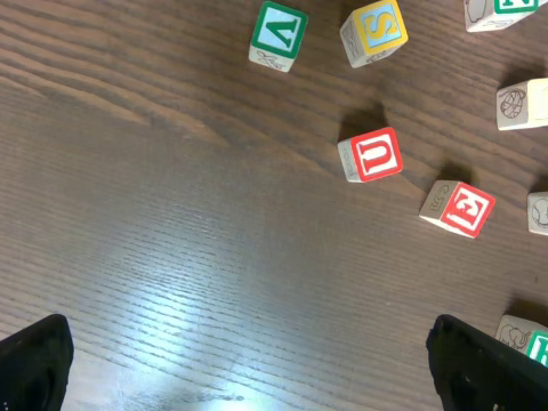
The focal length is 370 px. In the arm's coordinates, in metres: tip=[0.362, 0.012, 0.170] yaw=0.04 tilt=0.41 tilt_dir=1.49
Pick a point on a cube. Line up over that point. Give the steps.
Cube: at (372, 29)
Going straight down, the gripper lands at: (233, 239)
Gap right in the image ≈ 0.087 m
Gap up in the image ≈ 0.140 m
Image right, in the arm's axes = (cos(yaw), sin(yaw)) = (cos(0.04), sin(0.04)) = (0.999, 0.040)
Image up, in the arm's axes = (-sin(yaw), cos(yaw)) = (-0.040, 0.999)
Move = gap right * image right + gap up * image up = 0.087 * (0.999, 0.040) + 0.140 * (-0.040, 0.999) = (0.081, 0.143) m
Target = tip + move = (0.362, 0.012) + (0.081, 0.143) = (0.443, 0.155) m
Distance to move = sqrt(0.081^2 + 0.143^2) = 0.164 m
Lined up before moving (within 0.02 m)? 0.164 >= 0.02, so no
